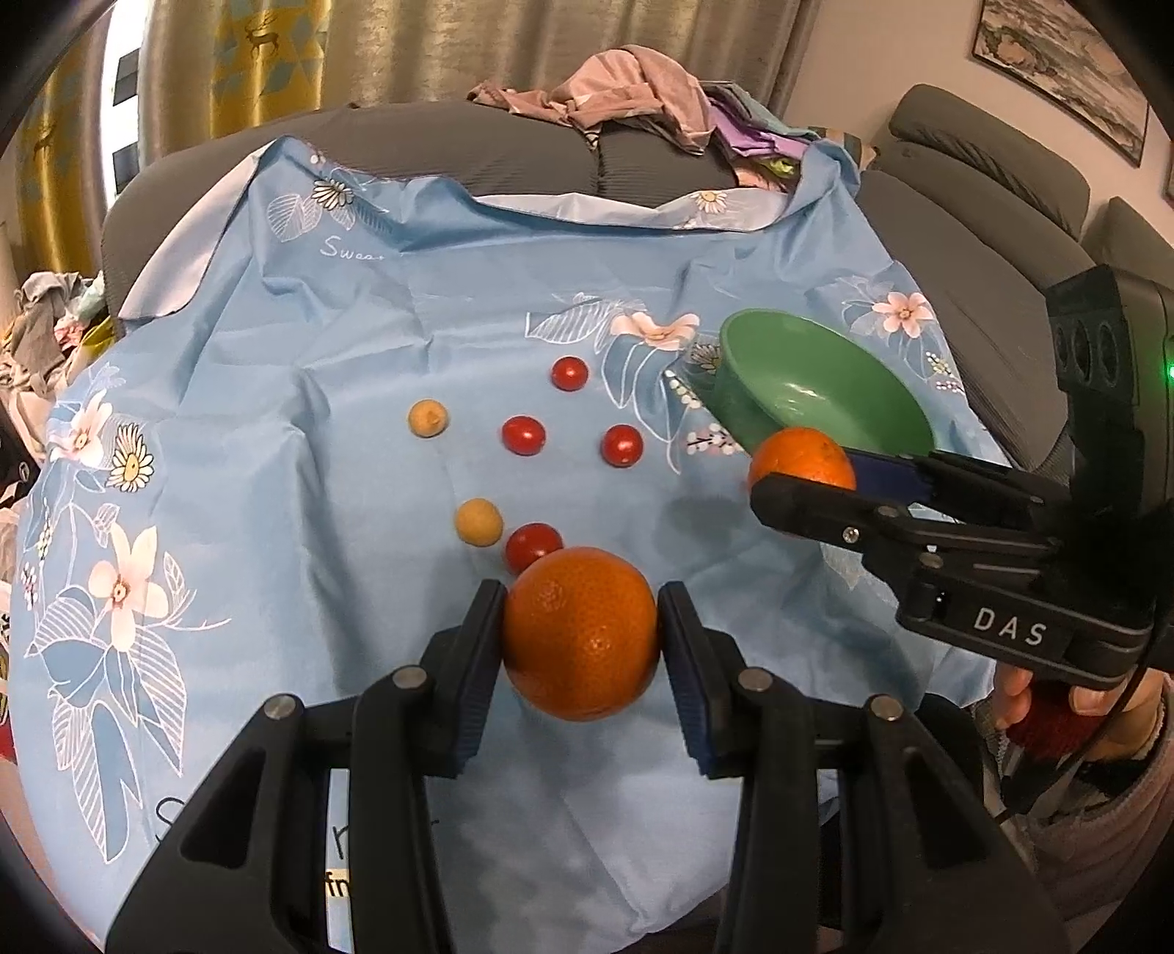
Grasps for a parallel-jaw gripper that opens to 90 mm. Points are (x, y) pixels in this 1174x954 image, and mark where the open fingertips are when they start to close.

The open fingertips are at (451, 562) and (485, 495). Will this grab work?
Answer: Yes

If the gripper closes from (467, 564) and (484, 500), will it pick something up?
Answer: Yes

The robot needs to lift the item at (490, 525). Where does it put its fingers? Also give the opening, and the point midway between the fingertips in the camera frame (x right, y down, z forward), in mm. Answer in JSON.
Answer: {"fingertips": [[454, 559], [498, 503]], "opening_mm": 47, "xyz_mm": [-65, 29, 255]}

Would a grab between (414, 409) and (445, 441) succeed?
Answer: Yes

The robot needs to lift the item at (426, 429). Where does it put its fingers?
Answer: [[401, 434], [452, 413]]

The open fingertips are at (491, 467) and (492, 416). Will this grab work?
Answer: No

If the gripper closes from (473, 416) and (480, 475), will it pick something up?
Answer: No

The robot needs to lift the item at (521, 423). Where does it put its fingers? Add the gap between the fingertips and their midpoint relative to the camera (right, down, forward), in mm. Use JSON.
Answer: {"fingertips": [[476, 446], [569, 447]], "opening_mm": 64, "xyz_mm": [-45, -23, 305]}

